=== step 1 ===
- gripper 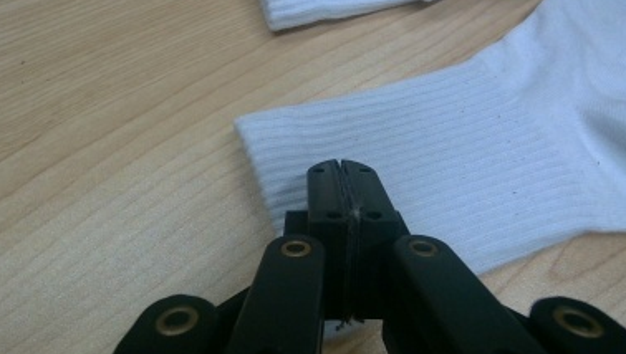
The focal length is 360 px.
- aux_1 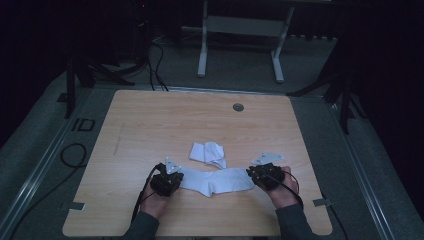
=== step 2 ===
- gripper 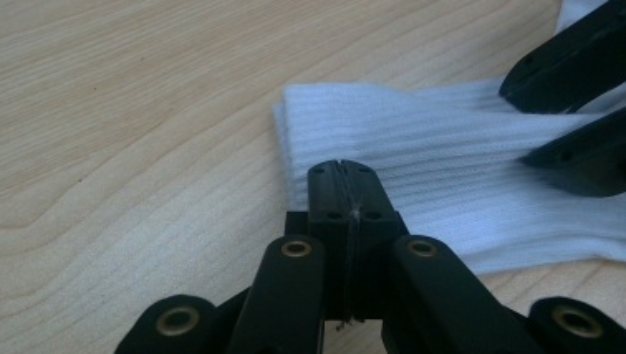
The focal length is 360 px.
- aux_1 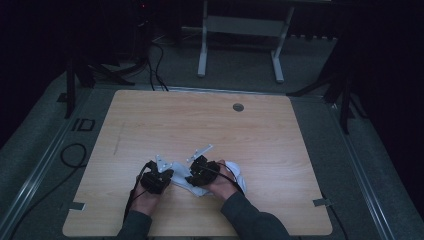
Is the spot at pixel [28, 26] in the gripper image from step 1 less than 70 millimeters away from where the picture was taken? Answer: No.
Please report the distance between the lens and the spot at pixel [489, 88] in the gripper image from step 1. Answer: That's 136 millimeters.
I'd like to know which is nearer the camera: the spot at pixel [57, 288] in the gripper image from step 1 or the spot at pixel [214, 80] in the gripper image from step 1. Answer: Should be the spot at pixel [57, 288] in the gripper image from step 1.
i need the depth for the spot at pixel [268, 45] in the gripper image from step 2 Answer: Depth: 156 millimeters.
